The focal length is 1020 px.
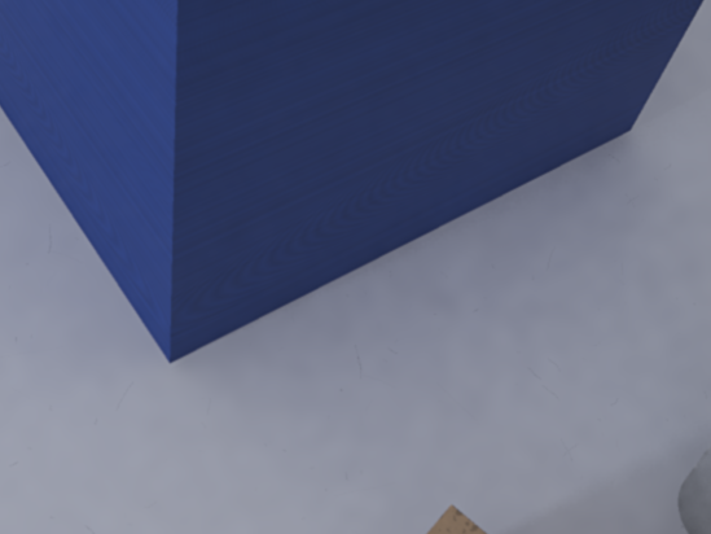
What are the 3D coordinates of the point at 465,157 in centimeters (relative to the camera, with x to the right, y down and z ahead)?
(5.2, -5.1, 48.3)

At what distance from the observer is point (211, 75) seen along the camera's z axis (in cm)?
32.1

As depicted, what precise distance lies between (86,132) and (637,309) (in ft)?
0.927

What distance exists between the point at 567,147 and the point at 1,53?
29.3cm

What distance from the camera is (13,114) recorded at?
509 mm

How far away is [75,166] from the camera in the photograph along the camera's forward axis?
1.481 ft

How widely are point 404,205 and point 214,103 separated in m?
0.166

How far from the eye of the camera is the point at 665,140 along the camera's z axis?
589mm

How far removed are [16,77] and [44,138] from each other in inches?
1.24

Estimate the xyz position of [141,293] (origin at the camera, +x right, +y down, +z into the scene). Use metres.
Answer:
(-0.095, 0.012, 0.448)

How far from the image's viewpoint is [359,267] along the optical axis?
1.655 ft

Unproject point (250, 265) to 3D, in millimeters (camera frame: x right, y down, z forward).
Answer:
(-45, -1, 433)

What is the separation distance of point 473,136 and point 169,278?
15.8 centimetres

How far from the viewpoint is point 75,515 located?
41.1 cm

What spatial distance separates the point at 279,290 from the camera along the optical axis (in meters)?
0.469

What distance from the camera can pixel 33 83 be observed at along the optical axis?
45.3cm

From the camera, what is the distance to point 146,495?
42.1 cm
